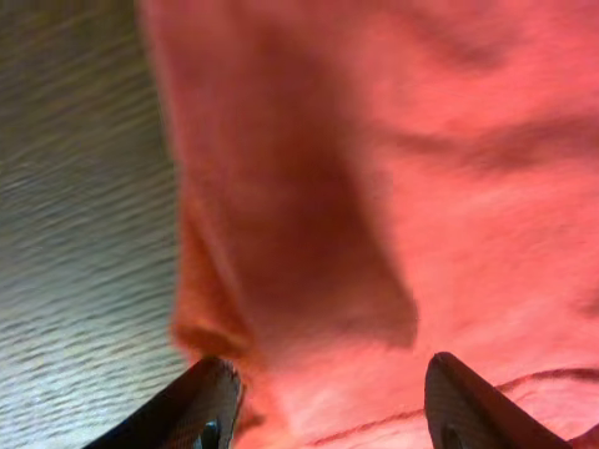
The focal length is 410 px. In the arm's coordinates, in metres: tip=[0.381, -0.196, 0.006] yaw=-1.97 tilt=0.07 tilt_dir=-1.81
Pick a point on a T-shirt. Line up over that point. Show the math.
T-shirt: at (497, 149)
Where the gripper would land: (326, 347)
Error right in the image ≈ 0.037 m
Error up in the image ≈ 0.049 m
Image right, in the arm's axes = (cos(yaw), sin(yaw)) = (cos(-1.97), sin(-1.97)) = (-0.389, -0.921)
Image up, in the arm's axes = (-sin(yaw), cos(yaw)) = (0.921, -0.389)
Move = error right × image right + error up × image up = 0.037 × (-0.389, -0.921) + 0.049 × (0.921, -0.389) = (0.031, -0.053) m
Target = tip + move = (0.381, -0.196) + (0.031, -0.053) = (0.412, -0.249) m
Length of the move = √(0.031² + (-0.053)²) = 0.061 m
Lined up before the move (within 0.02 m)? 0.061 ≥ 0.02, so no
